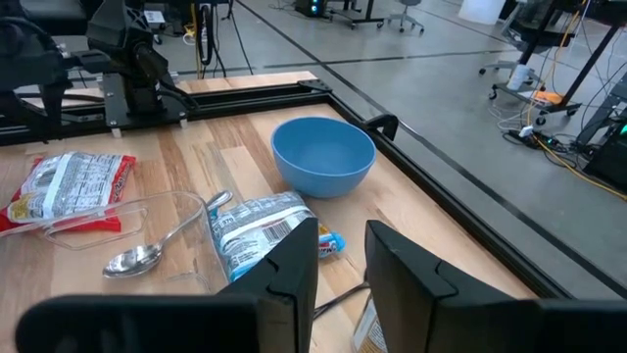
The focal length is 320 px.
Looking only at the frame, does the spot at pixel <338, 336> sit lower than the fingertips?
yes

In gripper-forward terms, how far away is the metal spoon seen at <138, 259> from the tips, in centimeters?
about 19.0 centimeters

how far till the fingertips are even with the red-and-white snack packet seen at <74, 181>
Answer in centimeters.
about 26.1 centimeters

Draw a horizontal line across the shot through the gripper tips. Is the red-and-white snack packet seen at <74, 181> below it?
no

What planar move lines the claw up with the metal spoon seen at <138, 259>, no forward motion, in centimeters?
left: 19.8 centimeters, then down: 14.4 centimeters

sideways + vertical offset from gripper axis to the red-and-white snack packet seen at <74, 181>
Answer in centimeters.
left: 30.1 centimeters, then down: 8.3 centimeters

